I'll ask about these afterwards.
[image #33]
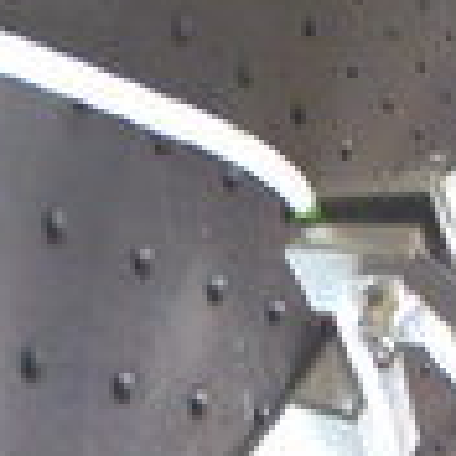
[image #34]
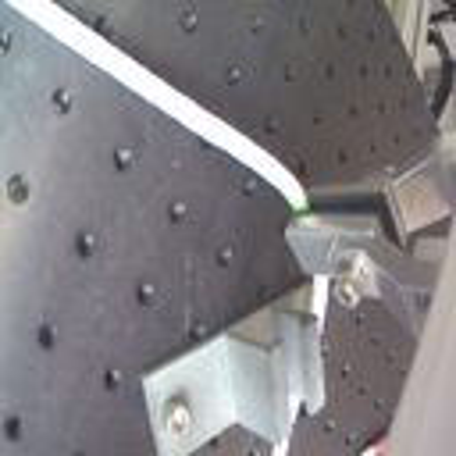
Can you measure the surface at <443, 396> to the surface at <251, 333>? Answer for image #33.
12.7 centimetres
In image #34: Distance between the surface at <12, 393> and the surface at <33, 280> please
2.7 centimetres
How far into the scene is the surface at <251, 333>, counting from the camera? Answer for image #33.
15.9 centimetres
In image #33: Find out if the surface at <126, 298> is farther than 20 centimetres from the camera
no
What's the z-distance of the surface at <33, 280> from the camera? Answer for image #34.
10.1 centimetres
